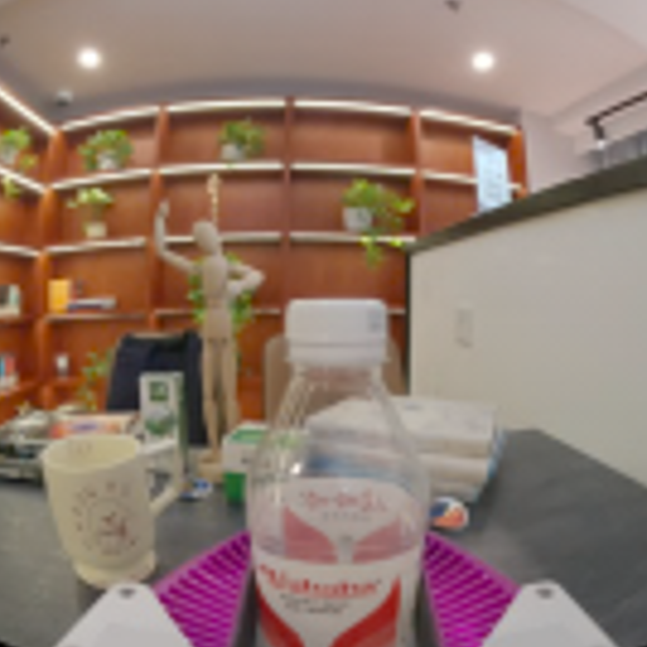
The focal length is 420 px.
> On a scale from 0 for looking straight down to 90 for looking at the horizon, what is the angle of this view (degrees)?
87
